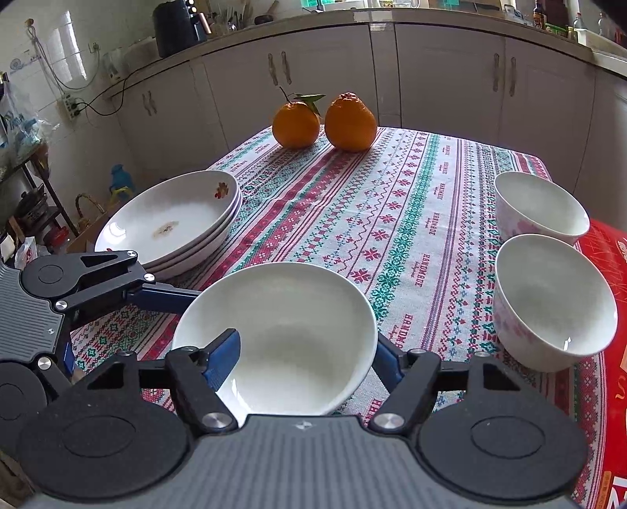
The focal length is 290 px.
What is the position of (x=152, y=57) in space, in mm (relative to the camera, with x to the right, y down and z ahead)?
(-812, -1135, 1104)

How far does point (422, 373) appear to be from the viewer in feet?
0.267

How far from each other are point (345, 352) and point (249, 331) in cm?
6.1

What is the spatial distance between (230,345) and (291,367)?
50 mm

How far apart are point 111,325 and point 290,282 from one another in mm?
203

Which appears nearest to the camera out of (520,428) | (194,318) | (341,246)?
(520,428)

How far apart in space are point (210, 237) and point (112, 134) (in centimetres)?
181.9

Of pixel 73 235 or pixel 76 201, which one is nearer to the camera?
pixel 73 235

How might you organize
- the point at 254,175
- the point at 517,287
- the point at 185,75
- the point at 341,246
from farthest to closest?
the point at 185,75
the point at 254,175
the point at 341,246
the point at 517,287

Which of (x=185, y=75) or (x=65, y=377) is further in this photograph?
(x=185, y=75)

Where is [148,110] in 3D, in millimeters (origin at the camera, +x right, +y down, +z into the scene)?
(-881, -900, 1308)

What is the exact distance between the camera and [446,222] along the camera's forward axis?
276 millimetres

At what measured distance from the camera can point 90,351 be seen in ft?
0.726

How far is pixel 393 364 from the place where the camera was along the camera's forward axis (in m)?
0.109

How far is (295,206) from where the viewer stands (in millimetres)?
331

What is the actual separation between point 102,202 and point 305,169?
1677 mm

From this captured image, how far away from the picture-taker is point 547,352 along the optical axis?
116 mm

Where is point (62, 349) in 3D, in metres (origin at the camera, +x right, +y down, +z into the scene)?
(-0.114, 0.038, 0.099)

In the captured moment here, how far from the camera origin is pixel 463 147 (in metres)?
0.404

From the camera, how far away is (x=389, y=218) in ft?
0.956

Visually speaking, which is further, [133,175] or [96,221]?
[133,175]

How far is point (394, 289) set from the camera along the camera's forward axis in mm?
227

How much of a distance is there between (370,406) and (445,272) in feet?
0.435
